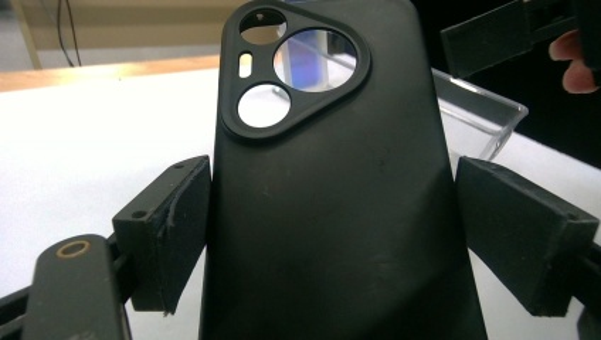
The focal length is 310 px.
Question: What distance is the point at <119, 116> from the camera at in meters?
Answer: Depth: 0.287 m.

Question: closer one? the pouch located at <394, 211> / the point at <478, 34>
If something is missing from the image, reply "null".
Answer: null

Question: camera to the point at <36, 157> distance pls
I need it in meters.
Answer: That's 0.226 m.

